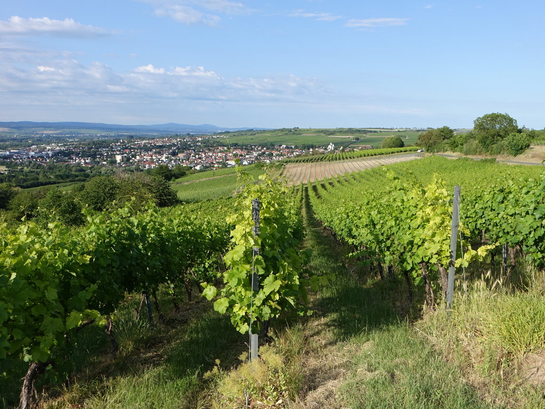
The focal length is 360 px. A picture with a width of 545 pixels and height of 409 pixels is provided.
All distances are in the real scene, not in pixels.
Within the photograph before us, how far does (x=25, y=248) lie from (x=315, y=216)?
2067 centimetres

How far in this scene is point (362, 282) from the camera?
746 cm

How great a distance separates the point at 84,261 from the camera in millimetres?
3874

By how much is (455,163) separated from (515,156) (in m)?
7.69

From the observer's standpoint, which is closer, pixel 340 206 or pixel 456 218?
pixel 456 218

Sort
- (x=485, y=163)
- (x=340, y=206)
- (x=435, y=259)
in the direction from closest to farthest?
1. (x=435, y=259)
2. (x=340, y=206)
3. (x=485, y=163)

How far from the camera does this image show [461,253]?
195 inches

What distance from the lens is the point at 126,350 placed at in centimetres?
491

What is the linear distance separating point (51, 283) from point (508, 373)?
176 inches

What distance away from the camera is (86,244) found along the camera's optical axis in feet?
14.7

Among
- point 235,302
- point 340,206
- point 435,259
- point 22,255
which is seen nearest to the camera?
point 22,255

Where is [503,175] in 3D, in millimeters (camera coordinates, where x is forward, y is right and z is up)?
(9881, 6446, 796)

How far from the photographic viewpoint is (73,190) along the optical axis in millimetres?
52467

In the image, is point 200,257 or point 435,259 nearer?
point 435,259

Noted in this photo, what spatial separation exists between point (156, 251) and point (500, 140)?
66011 millimetres

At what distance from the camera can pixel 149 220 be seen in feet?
21.1

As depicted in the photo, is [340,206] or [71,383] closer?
[71,383]

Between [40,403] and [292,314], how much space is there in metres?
3.42

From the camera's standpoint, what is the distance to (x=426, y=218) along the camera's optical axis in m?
5.07

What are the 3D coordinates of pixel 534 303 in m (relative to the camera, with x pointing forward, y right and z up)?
(3.90, 2.91, -1.10)

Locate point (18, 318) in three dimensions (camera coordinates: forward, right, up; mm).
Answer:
(3258, -2228, -1008)

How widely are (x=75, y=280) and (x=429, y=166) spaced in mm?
45989

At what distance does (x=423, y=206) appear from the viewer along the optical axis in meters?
5.19
